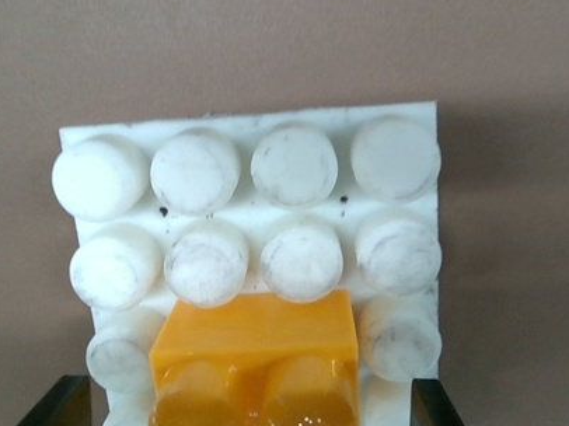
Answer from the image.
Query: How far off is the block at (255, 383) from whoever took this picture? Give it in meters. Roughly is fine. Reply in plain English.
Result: Roughly 0.17 meters from the viewpoint.
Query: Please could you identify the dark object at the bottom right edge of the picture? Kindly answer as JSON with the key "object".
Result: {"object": "gripper finger"}
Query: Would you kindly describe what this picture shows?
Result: An orange-yellow toy building block sits on a scuffed white studded base against a plain brown surface, with dark gripper tips visible at the bottom edge.
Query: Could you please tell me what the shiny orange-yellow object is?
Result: A toy building block
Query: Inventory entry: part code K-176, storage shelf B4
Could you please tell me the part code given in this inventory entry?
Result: The part code is K-176.
